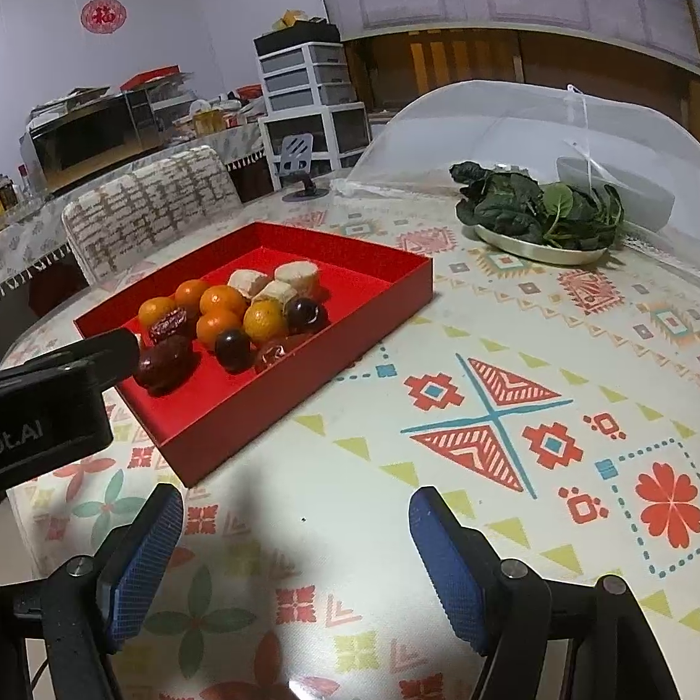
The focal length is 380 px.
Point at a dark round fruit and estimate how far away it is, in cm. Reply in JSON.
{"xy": [233, 349], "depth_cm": 24.7}
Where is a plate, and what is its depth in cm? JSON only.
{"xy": [545, 254], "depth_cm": 29.3}
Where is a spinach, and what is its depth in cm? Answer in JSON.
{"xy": [559, 215], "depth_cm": 27.9}
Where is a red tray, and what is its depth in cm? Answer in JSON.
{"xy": [188, 438], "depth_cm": 18.1}
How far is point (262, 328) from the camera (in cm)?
25.0
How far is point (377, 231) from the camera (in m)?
0.414
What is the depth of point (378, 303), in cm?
23.9
